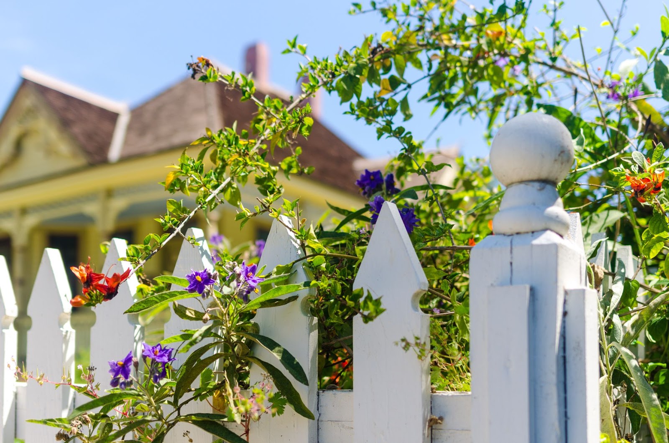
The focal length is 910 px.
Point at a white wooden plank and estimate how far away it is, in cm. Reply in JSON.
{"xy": [114, 317], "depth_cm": 145.3}
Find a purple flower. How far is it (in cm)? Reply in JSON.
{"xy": [158, 360], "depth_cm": 126.2}
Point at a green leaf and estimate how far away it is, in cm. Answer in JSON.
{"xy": [105, 401], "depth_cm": 124.0}
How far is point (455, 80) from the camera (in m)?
1.738
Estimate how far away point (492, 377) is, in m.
1.062
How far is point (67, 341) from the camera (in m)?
1.515
